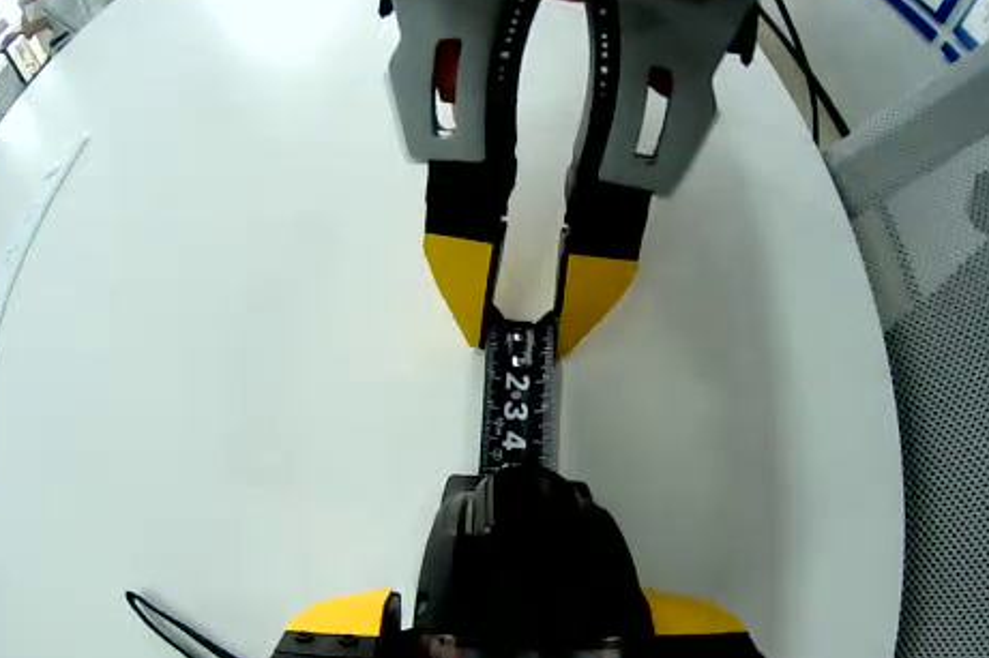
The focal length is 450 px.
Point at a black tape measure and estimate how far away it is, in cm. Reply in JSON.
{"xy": [520, 348], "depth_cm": 15.5}
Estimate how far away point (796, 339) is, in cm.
18.0
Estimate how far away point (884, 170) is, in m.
0.20
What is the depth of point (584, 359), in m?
0.17
